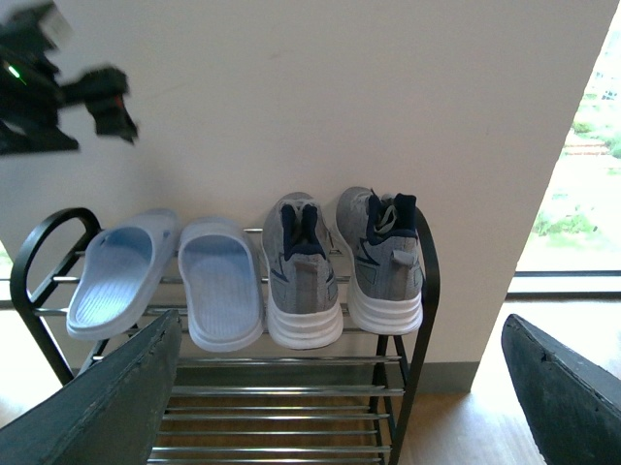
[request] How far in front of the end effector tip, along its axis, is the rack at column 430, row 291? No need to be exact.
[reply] Something like 0.27 m.
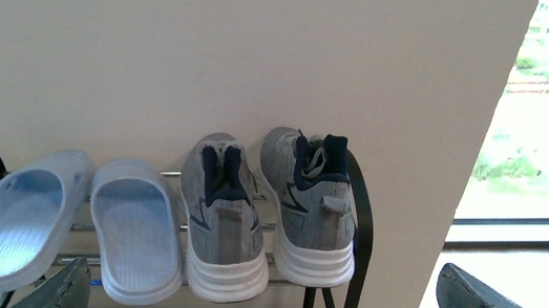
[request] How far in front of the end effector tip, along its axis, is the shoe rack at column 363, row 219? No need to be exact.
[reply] Something like 0.28 m.
